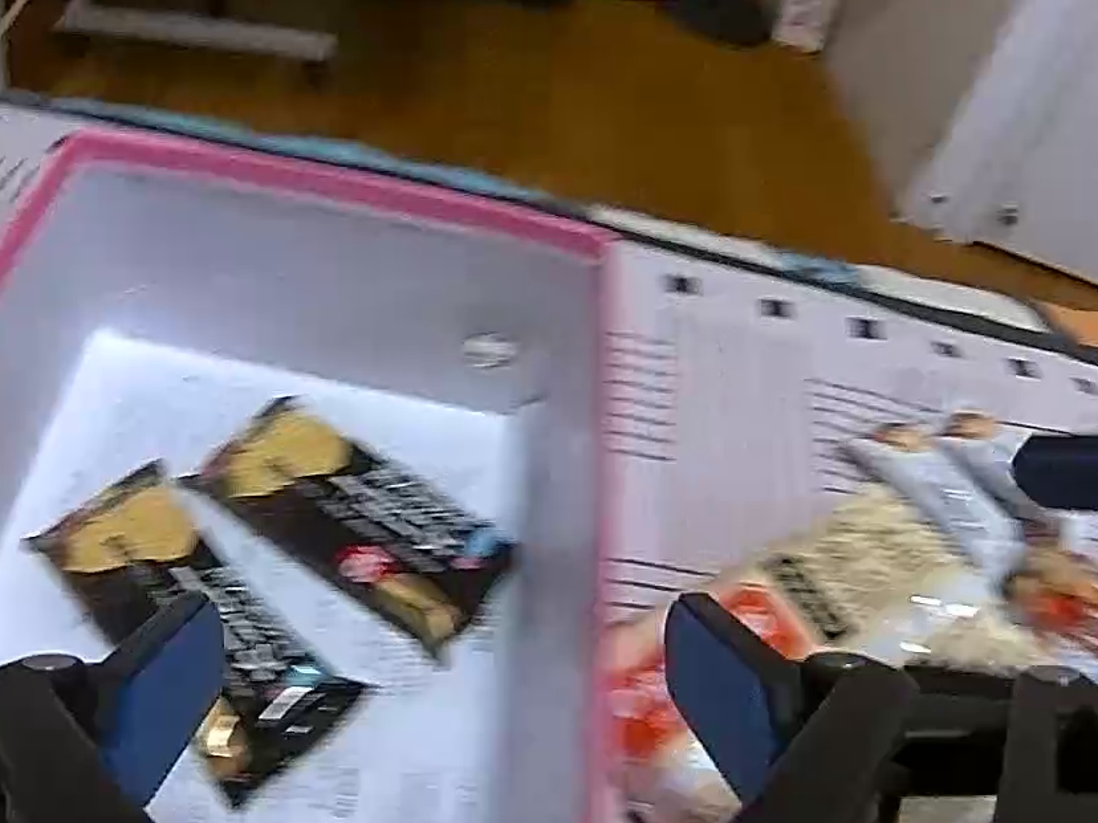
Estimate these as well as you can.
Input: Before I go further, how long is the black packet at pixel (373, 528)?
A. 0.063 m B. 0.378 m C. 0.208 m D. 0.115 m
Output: D.
